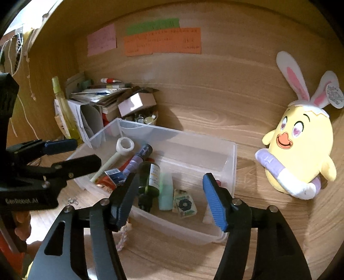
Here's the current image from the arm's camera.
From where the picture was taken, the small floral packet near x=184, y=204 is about 7 inches away.
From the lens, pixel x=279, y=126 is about 8 inches away.
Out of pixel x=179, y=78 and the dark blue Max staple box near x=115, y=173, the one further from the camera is pixel x=179, y=78.
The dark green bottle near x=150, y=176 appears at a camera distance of 8 inches.
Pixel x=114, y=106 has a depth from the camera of 12 inches.
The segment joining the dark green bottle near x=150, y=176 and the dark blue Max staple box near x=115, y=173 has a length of 3 inches.
